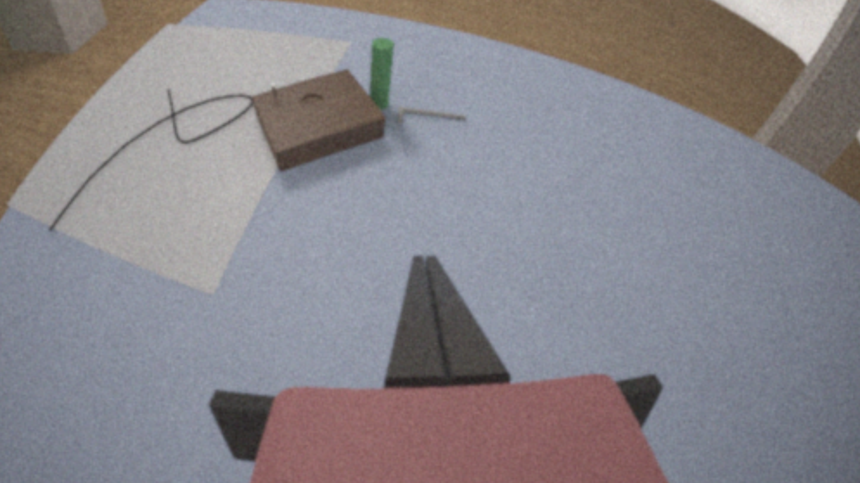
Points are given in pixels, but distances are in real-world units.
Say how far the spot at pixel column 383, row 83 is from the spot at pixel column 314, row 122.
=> around 9 cm
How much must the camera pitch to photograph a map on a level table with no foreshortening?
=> around 32 degrees
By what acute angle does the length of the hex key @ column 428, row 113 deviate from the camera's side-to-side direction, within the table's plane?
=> around 2 degrees
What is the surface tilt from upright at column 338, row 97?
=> around 90 degrees
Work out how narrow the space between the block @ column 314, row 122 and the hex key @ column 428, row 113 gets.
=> around 2 cm
